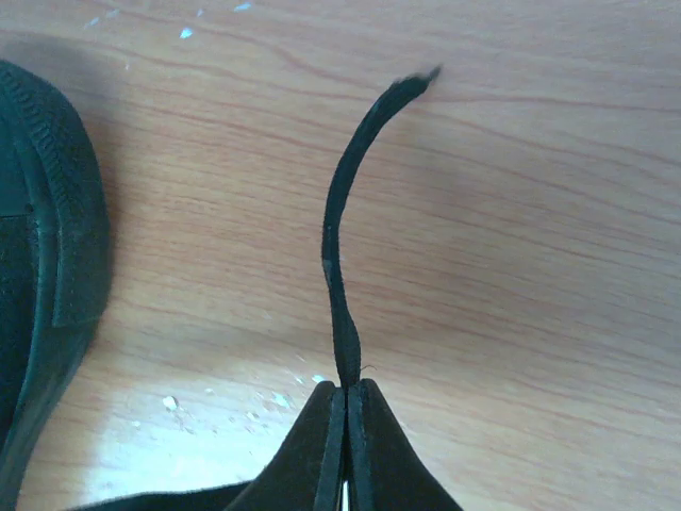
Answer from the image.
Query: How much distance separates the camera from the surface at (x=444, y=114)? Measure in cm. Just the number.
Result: 16
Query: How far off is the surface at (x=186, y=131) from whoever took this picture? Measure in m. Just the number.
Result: 0.16
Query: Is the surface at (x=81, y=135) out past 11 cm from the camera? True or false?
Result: True.
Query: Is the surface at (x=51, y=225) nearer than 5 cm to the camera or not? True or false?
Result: False.
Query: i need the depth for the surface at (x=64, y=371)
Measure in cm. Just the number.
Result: 14
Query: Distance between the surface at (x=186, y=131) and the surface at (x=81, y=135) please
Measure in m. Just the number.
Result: 0.04
